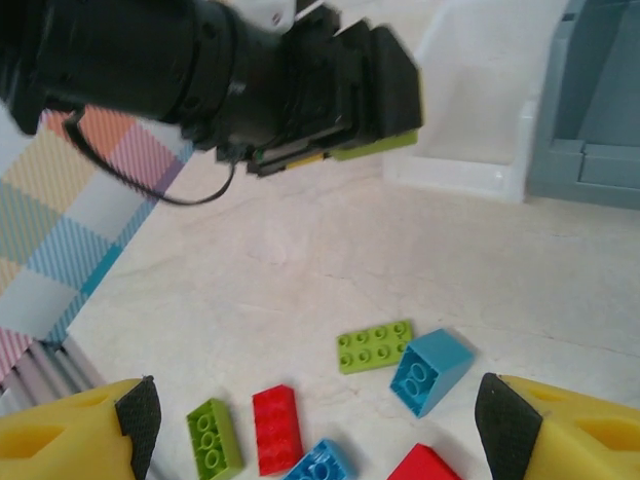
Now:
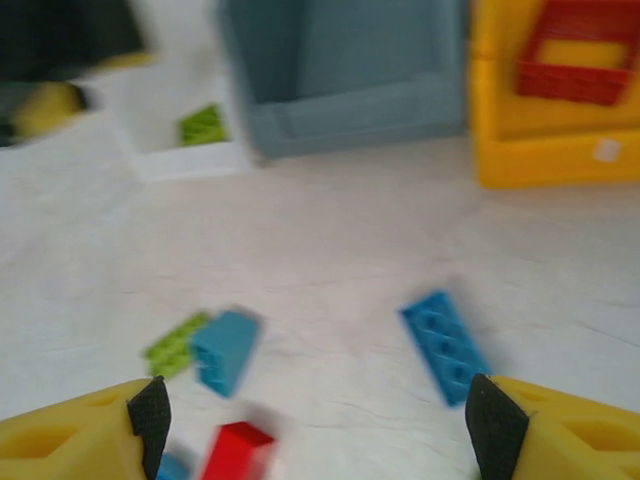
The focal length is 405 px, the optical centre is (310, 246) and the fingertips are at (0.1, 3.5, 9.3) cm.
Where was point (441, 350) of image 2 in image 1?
out of view
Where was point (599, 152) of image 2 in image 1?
out of view
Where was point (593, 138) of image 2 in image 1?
out of view
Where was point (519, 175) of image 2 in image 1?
out of view
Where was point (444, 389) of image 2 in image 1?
out of view
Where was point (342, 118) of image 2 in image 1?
out of view
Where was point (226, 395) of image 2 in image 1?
[417, 412]
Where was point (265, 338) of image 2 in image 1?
[475, 372]
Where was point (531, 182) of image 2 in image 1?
out of view
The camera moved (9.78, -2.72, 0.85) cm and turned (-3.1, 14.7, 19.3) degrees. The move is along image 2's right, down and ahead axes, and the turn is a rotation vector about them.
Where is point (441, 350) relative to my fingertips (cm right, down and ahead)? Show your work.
Same point in image 1: out of view, so can't triangulate
Depth by eye ≈ 23.7 cm
Right of the camera = (x - centre x) × depth / focal length = (441 - 310) × 23.7 / 405 = 7.7 cm
Down from the camera = (y - centre y) × depth / focal length = (350 - 246) × 23.7 / 405 = 6.1 cm
Offset = (right, down, depth) - fingertips = (7.7, 6.1, 23.7) - (0.1, 3.5, 9.3) = (7.6, 2.6, 14.4) cm
Between the fingers? no
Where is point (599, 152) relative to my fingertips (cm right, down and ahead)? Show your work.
Same point in image 1: out of view, so can't triangulate
Depth by eye ≈ 21.5 cm
Right of the camera ≈ 15.5 cm
Down from the camera ≈ -5.0 cm
Offset = (right, down, depth) - fingertips = (15.5, -5.0, 21.5) - (0.1, 3.5, 9.3) = (15.4, -8.5, 12.2) cm
Between the fingers? no
